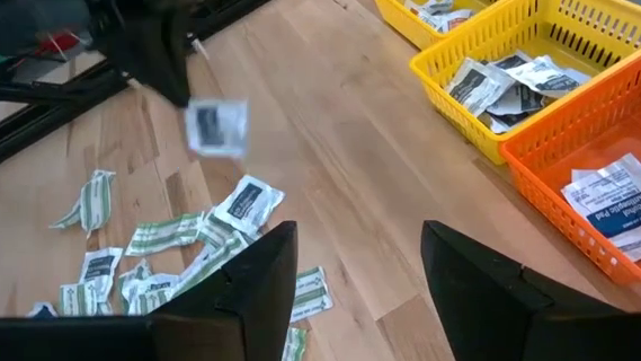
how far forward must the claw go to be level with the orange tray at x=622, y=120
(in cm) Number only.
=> 18.0
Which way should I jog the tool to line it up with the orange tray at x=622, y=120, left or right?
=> right
